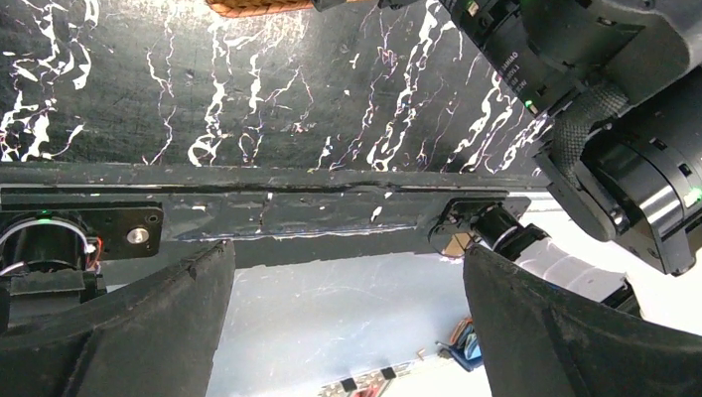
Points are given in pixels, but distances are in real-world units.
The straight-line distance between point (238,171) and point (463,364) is 799 millimetres.
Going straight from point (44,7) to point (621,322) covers 367 millimetres.
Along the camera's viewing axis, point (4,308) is 276 millimetres out.
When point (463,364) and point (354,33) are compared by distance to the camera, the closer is point (354,33).
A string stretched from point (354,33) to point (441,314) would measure 684 millimetres.
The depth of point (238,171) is 450 millimetres.
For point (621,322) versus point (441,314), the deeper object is point (441,314).
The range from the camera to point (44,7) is 289 millimetres.
